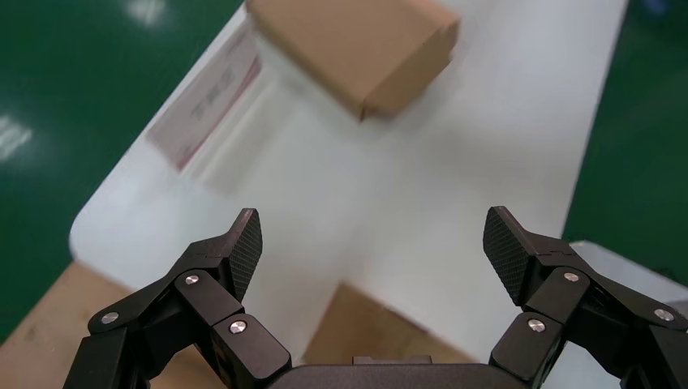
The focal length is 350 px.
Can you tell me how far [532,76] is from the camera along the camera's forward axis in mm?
563

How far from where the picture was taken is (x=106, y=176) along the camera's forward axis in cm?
48.8

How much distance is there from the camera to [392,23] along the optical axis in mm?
467

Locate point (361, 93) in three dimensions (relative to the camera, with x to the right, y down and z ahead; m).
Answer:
(0.021, -0.133, 0.446)

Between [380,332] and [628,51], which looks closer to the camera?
[380,332]

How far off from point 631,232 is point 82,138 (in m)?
0.793

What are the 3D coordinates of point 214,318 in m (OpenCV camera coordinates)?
(-0.033, 0.030, 0.089)

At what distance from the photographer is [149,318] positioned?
96mm

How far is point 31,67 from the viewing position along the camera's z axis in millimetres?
540

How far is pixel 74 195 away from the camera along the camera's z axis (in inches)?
18.76

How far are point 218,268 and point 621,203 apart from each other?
0.588 m

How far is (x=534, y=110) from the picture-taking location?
21.35 inches

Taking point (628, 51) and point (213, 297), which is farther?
point (628, 51)

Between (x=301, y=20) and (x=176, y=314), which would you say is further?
(x=301, y=20)

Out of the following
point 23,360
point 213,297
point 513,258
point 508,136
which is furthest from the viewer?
point 508,136

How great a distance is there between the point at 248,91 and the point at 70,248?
320mm

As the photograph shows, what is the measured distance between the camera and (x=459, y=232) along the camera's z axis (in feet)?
1.568

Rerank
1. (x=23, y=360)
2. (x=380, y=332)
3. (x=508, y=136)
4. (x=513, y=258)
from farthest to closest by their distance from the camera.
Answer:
(x=508, y=136)
(x=23, y=360)
(x=380, y=332)
(x=513, y=258)

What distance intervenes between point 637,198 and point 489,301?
0.278m

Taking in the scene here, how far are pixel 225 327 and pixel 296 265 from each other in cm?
37.8

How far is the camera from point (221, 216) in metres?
0.476

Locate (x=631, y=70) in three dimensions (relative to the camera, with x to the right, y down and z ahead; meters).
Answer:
(0.474, -0.213, 0.578)

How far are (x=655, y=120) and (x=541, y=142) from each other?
197 mm
